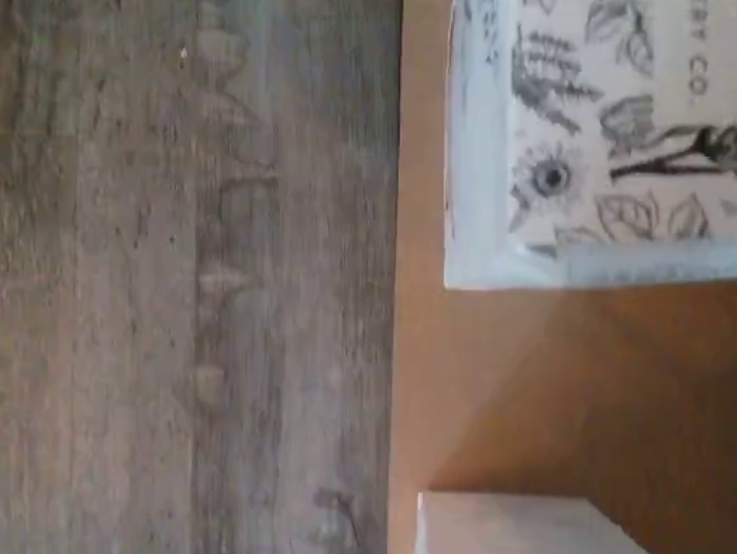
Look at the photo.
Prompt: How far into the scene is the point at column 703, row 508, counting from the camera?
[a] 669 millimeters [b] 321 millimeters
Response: [b] 321 millimeters

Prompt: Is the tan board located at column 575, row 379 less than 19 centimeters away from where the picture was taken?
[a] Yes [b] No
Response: [b] No

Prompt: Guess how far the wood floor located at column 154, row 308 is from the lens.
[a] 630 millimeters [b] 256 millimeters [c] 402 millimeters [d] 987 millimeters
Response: [c] 402 millimeters

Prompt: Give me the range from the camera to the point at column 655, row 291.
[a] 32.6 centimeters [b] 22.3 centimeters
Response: [a] 32.6 centimeters

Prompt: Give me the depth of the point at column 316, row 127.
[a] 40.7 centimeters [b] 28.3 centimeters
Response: [a] 40.7 centimeters

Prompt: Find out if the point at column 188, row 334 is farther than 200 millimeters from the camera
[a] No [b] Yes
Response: [b] Yes

